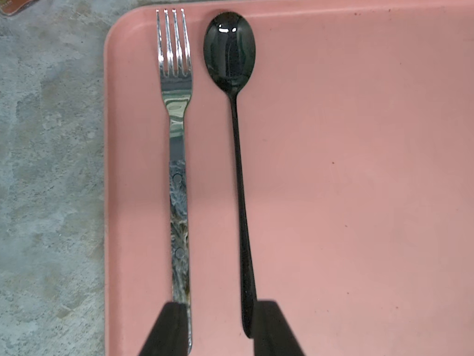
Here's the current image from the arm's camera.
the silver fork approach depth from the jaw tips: 17.2cm
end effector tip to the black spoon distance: 17.4cm
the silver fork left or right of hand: left
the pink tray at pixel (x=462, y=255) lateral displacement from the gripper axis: right by 16.8cm
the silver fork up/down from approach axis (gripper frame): up by 2.4cm
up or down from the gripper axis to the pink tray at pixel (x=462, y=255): down
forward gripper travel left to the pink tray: 9.6cm
